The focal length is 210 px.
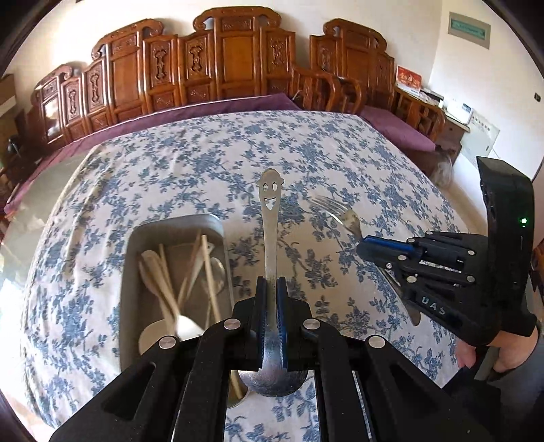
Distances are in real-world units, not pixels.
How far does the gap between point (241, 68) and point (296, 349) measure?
134.6cm

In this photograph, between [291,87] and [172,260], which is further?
[291,87]

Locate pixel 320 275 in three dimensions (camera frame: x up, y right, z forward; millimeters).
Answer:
(-56, 63, 258)

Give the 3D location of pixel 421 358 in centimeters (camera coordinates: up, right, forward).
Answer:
(-16.4, 19.3, 18.0)

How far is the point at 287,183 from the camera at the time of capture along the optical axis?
0.368 m

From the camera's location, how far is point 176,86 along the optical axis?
919 millimetres

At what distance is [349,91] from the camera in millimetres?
749

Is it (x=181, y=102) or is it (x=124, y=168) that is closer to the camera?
(x=124, y=168)

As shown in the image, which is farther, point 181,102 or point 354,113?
point 181,102

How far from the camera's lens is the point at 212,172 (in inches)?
14.79

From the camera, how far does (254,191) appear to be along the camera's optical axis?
35.0 cm

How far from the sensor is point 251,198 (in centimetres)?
33.9

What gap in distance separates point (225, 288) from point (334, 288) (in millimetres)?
135

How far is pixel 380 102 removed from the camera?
1192 millimetres

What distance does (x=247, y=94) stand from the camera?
1.060m

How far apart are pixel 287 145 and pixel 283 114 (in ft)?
0.749

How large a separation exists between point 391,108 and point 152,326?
5.871ft

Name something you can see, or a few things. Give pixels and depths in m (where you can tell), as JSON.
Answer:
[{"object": "fork", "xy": [335, 208]}, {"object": "metal spoon", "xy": [270, 217]}, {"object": "purple cushion bench", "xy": [394, 130], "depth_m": 0.869}, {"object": "grey rectangular tray", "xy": [177, 227], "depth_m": 0.245}]
